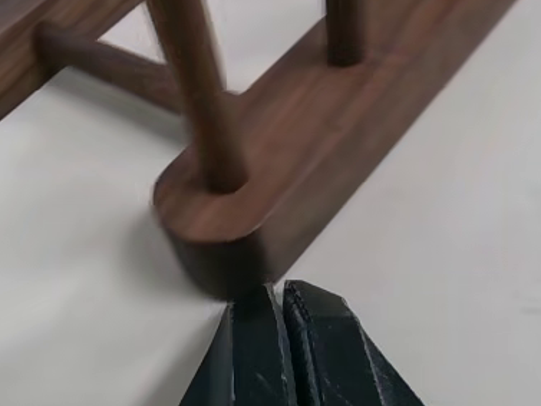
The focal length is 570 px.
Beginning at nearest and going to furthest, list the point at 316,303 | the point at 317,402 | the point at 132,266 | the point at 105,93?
1. the point at 317,402
2. the point at 316,303
3. the point at 132,266
4. the point at 105,93

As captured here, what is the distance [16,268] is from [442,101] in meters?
0.102

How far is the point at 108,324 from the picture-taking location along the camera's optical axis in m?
0.106

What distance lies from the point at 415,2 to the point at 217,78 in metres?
0.058

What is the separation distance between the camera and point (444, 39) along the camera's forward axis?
12.3 centimetres

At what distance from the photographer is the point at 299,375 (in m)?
0.071

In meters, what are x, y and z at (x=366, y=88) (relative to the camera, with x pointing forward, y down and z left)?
(0.108, -0.021, -0.017)

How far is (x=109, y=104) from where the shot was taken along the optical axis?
0.154m

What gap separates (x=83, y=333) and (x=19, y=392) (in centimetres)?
1.6

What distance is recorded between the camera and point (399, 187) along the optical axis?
4.70 inches

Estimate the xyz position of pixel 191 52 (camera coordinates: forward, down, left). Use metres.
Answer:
(0.083, -0.022, 0.012)

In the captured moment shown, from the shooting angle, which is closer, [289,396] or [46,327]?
[289,396]

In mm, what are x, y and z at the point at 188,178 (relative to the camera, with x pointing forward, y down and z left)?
(100, -4, 14)

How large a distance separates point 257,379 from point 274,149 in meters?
0.044

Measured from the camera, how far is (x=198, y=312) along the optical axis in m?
0.107

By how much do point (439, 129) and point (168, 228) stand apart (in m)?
0.067

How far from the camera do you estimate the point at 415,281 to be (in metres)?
0.106

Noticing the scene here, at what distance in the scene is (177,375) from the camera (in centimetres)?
9.9

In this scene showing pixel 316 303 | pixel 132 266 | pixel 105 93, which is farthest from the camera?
pixel 105 93

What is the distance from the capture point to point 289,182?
9.5cm

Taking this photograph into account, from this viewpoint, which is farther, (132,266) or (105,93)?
(105,93)

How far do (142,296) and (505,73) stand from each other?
97 mm
